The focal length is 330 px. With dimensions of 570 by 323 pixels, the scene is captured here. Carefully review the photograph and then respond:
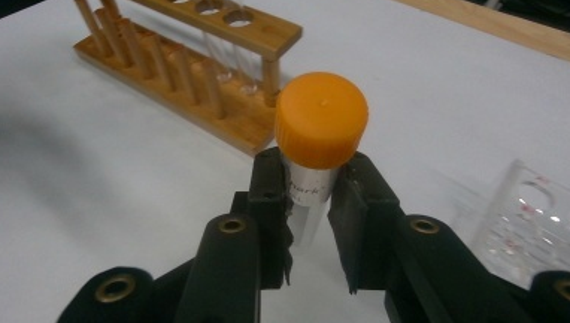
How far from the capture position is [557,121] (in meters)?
0.295

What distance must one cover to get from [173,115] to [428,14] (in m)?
0.324

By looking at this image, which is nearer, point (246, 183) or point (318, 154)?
point (318, 154)

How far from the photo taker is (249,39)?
0.223 meters

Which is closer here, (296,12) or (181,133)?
(181,133)

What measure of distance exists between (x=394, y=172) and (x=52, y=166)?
28.0 centimetres

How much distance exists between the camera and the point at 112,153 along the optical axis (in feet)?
0.888

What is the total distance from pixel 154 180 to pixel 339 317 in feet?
0.553

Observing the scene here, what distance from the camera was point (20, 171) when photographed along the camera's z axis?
0.259 m

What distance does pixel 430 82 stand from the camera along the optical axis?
0.324 meters

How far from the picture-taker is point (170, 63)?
31.3cm

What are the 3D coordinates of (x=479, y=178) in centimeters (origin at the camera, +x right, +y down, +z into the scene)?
(15.4, 1.4, 25.9)

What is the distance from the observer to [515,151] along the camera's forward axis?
275 millimetres

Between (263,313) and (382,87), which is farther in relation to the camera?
(382,87)

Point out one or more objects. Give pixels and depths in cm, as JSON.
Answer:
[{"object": "orange-capped tube", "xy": [318, 154], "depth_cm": 6.1}]

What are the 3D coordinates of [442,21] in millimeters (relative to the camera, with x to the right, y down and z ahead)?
(186, -165, 384)

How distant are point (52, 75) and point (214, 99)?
0.668ft

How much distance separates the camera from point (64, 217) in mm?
235
